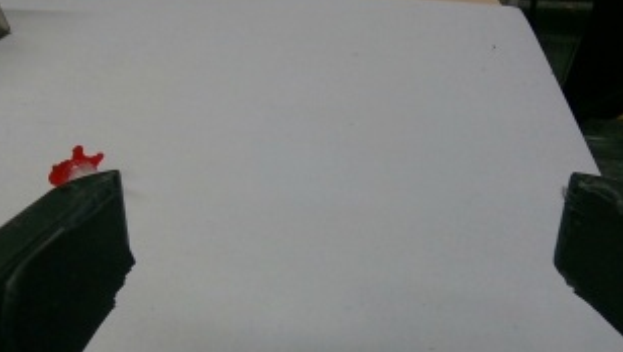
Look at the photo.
Prompt: What is the direct line distance between the surface at x=466, y=162 and the surface at x=223, y=124? Report lengths in mm.
Response: 145

Prompt: the surface at x=134, y=326 or the surface at x=466, y=162 nearer to camera
Response: surface at x=134, y=326

Prompt: how far away is the surface at x=134, y=174 from the camera in this shot
Report lengths in mm.
Response: 238

